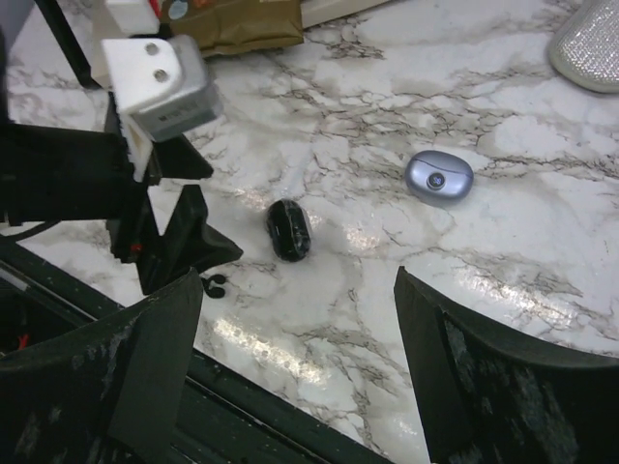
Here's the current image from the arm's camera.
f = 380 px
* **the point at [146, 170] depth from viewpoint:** 0.21 m
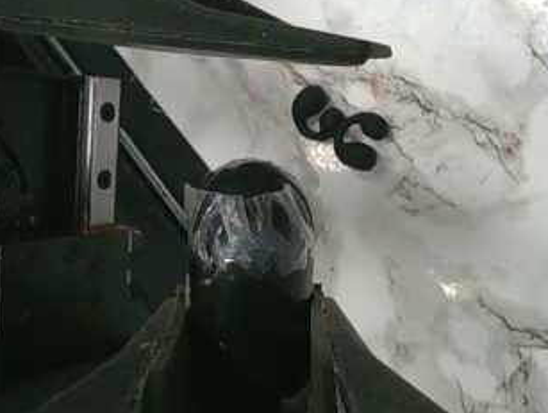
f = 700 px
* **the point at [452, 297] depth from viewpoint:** 0.30 m
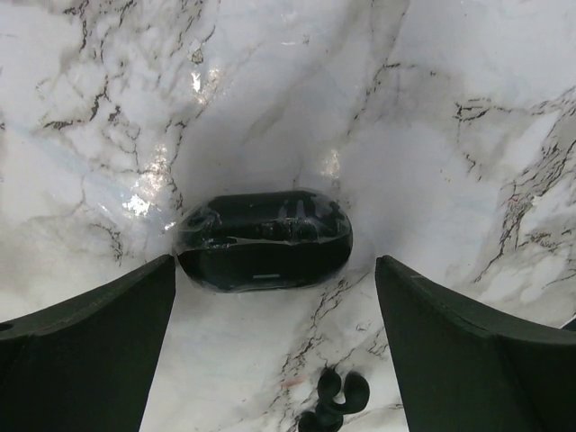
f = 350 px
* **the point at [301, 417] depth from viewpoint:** 0.20 m
